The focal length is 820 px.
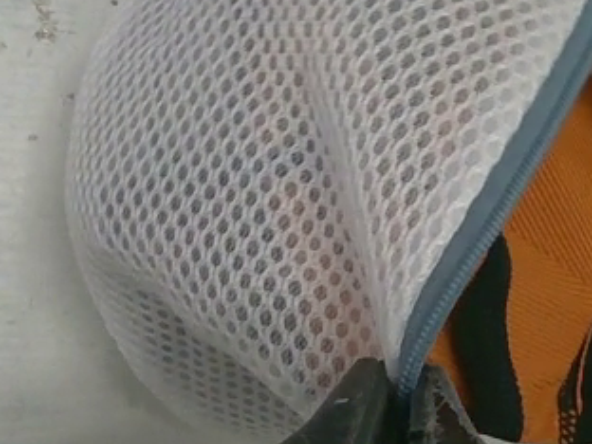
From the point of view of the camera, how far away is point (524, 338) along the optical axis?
0.193 metres

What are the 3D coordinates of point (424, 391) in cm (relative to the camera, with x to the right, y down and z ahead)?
(1.9, 2.6, 12.1)

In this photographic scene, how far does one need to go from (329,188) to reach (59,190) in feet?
0.361

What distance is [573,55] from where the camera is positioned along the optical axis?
14.3 cm

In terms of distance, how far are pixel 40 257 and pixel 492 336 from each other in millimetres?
125

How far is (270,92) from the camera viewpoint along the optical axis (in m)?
0.164

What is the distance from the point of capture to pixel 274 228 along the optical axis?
0.156m

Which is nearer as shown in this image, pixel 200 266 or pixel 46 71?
pixel 200 266

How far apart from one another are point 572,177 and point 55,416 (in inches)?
6.05

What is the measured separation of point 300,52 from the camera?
0.162m

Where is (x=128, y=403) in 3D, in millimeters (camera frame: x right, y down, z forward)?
(-47, 52, 240)

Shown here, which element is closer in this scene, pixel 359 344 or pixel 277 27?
pixel 359 344

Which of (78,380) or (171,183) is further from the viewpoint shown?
(78,380)

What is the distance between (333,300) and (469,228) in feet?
0.098

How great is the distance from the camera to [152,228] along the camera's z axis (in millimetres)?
174

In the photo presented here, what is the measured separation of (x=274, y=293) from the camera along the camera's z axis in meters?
0.154

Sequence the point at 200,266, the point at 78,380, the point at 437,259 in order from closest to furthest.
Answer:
the point at 437,259
the point at 200,266
the point at 78,380

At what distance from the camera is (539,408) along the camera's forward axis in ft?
0.627

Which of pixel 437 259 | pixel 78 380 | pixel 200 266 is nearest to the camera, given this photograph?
pixel 437 259

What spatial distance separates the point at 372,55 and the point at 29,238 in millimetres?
123

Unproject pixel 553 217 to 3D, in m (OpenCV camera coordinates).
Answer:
(0.067, -0.001, 0.208)

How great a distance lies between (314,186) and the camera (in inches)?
6.08

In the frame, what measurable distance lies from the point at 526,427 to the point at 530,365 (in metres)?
0.015
